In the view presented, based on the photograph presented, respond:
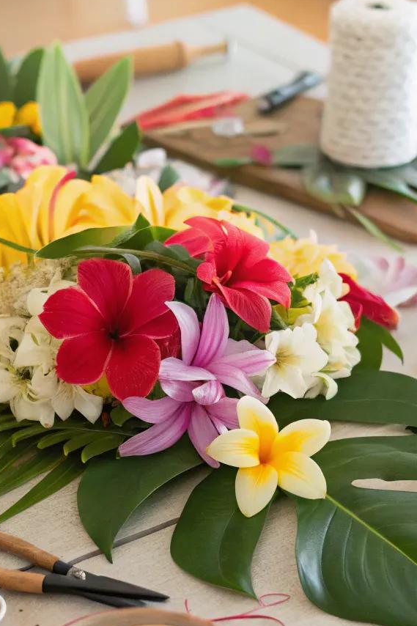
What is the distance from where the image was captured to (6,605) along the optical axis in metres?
0.81

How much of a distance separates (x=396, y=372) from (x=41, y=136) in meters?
0.55

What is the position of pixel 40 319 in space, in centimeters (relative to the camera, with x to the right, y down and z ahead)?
(-12, 0, 89)

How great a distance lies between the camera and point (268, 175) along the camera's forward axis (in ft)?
4.58

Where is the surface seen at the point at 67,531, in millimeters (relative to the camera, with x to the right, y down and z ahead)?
(-104, 160, 889)

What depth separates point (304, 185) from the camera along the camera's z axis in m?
1.37

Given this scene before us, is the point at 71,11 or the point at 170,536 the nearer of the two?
the point at 170,536

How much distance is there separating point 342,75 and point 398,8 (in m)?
0.09

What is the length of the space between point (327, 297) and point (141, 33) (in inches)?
36.8

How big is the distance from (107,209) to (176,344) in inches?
6.2

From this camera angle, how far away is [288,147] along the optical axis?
1447mm

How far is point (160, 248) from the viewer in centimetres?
93

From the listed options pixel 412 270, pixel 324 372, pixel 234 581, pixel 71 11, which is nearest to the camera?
pixel 234 581

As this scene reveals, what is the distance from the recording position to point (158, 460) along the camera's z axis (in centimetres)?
93

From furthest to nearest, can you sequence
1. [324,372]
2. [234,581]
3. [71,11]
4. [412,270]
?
1. [71,11]
2. [412,270]
3. [324,372]
4. [234,581]

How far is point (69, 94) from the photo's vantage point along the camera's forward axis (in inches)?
52.1

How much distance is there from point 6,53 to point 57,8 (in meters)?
0.45

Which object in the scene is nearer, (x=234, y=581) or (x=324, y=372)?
(x=234, y=581)

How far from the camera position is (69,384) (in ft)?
3.10

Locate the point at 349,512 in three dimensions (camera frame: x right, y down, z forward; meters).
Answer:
(0.10, 0.14, 0.87)

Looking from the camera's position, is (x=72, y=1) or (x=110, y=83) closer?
(x=110, y=83)

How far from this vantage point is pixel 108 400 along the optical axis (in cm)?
96

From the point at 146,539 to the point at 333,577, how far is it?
143mm
